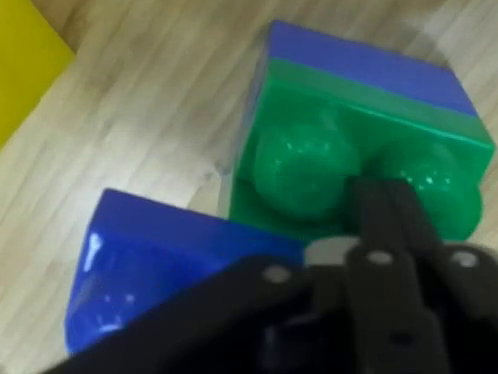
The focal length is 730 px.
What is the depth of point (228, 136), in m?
0.256
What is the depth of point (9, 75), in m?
0.201
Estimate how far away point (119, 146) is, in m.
0.258
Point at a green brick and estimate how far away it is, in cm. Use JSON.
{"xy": [333, 132], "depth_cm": 17.9}
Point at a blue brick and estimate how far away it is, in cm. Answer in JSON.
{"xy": [391, 72], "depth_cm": 21.7}
